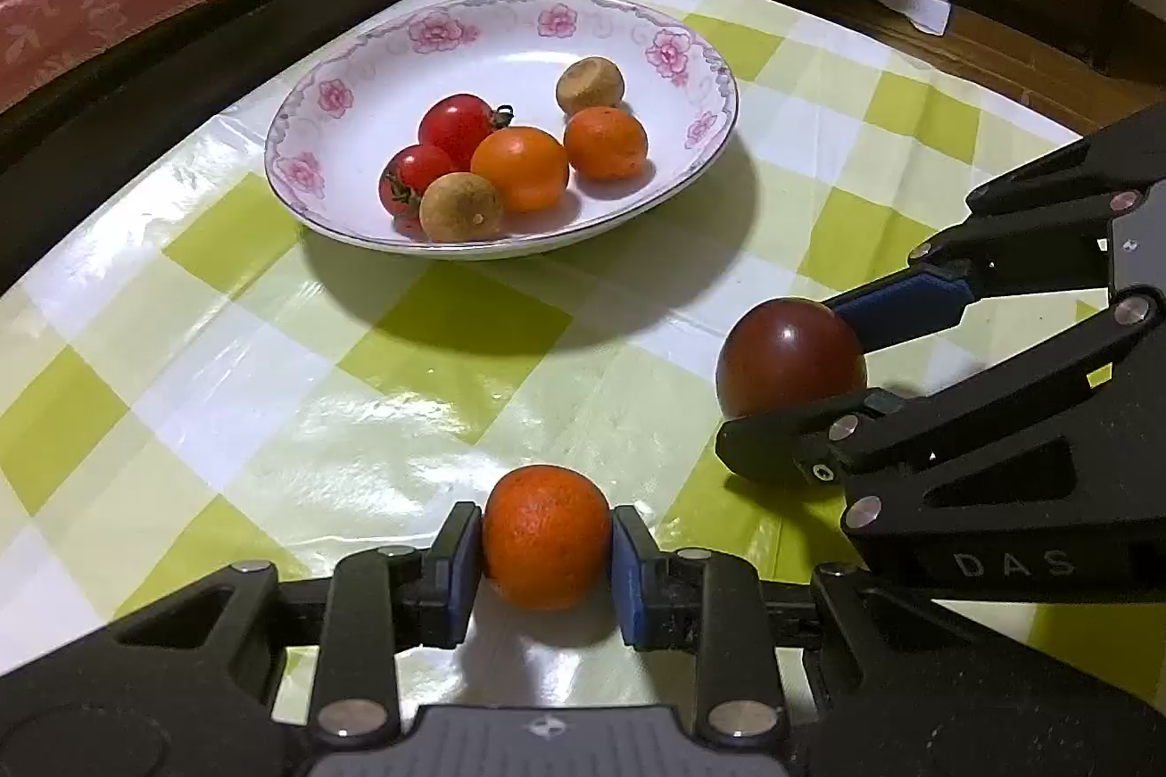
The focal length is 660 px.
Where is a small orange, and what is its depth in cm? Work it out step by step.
Position in the image: (546, 537)
Edges: (547, 465), (547, 611)
Size in pixels = 611 - 465 = 146 px
Actual size ≈ 3.1 cm
Depth = focal length * actual size / size in pixels = 660 * 3.1 / 146 = 14.0 cm
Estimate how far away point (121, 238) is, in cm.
24.6
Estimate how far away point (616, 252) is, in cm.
22.7
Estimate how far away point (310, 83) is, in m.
0.258
